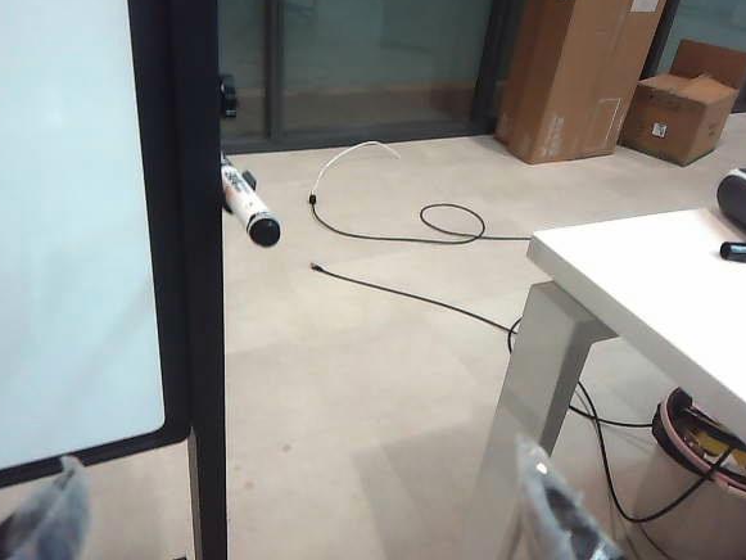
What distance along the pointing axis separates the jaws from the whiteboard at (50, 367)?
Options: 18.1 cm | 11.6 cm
18.1 cm
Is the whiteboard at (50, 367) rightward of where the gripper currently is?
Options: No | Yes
No
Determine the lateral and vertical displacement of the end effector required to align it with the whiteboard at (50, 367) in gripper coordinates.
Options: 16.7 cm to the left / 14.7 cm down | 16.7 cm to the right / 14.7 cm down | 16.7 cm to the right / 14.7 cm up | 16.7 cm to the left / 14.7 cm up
16.7 cm to the left / 14.7 cm down
